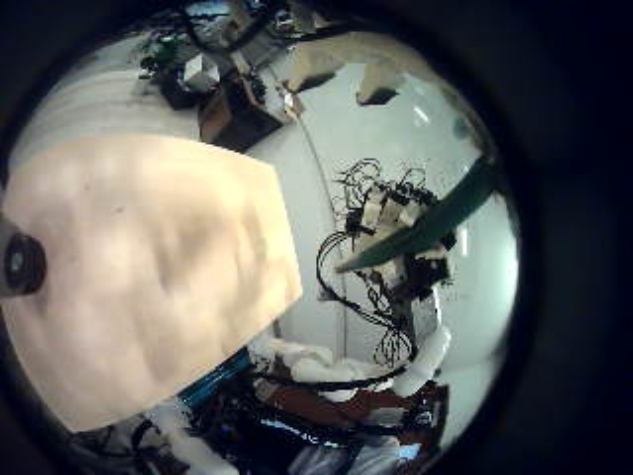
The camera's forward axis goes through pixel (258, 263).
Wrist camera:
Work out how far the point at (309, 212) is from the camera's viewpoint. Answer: That's 1.124 metres.
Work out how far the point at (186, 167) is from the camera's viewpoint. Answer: That's 0.384 metres.
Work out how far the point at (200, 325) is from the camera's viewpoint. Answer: That's 0.389 metres.
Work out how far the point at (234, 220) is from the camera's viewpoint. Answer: That's 0.513 metres.
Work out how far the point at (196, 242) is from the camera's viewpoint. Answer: That's 0.405 metres.
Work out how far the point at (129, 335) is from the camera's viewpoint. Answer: That's 0.249 metres.
